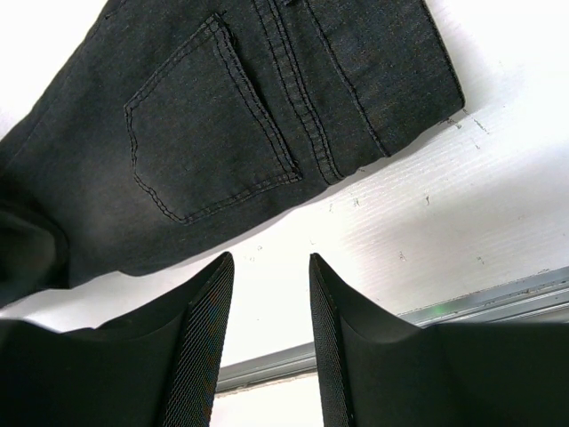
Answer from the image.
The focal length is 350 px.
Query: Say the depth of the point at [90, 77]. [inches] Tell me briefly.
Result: Maybe 10.9 inches.
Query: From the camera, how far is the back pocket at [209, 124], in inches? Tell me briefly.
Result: Around 9.8 inches.
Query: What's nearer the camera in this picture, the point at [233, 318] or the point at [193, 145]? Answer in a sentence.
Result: The point at [193, 145] is closest.
